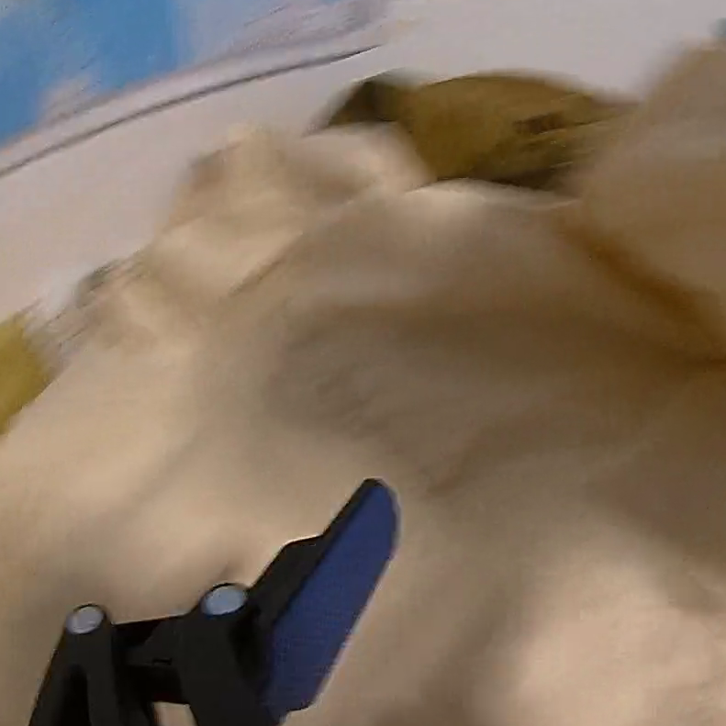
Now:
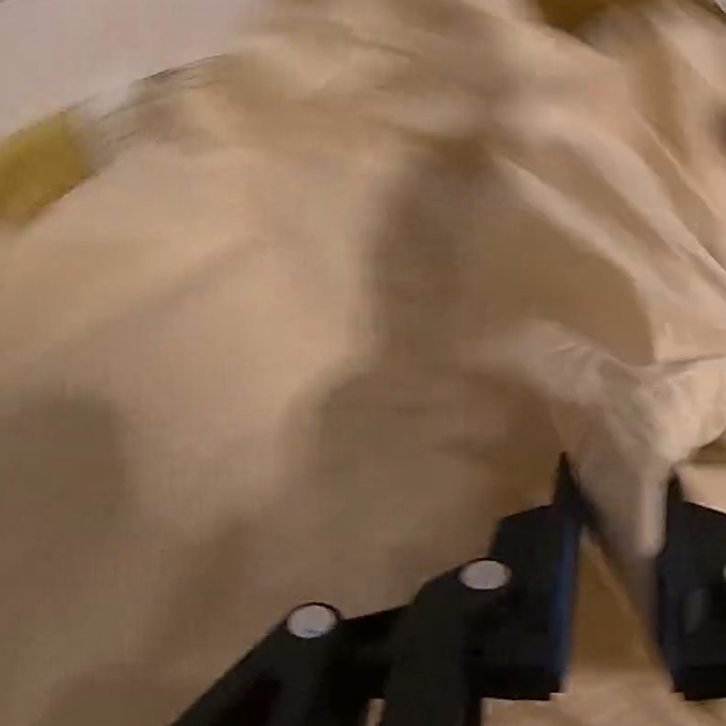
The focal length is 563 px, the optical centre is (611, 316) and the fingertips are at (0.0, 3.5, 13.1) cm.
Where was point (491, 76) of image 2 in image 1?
[387, 243]
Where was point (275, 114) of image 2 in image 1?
[201, 307]
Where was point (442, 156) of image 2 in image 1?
[359, 327]
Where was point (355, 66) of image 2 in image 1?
[265, 250]
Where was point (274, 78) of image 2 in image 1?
[195, 268]
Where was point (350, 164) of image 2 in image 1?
[275, 350]
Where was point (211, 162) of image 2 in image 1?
[154, 360]
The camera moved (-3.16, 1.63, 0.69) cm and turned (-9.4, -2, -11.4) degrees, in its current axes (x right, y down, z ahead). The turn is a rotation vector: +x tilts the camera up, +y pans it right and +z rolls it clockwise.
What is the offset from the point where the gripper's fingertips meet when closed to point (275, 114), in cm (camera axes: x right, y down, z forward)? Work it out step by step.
In image 1: (201, 307)
Lens distortion: too large to triangulate
Estimated depth ≈ 24.1 cm
Right of the camera ≈ -17.5 cm
Down from the camera ≈ -10.5 cm
Offset = (right, down, depth) - fingertips = (-17.5, -10.5, 24.1) - (0.0, 3.5, 13.1) = (-17.5, -14.0, 11.0) cm
Between the fingers? no
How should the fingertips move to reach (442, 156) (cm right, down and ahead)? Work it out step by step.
In image 1: (359, 327)
Lens distortion: too large to triangulate
Estimated depth ≈ 25.1 cm
Right of the camera ≈ -8.0 cm
Down from the camera ≈ -7.6 cm
Offset = (right, down, depth) - fingertips = (-8.0, -7.6, 25.1) - (0.0, 3.5, 13.1) = (-8.0, -11.1, 12.0) cm
Between the fingers? no
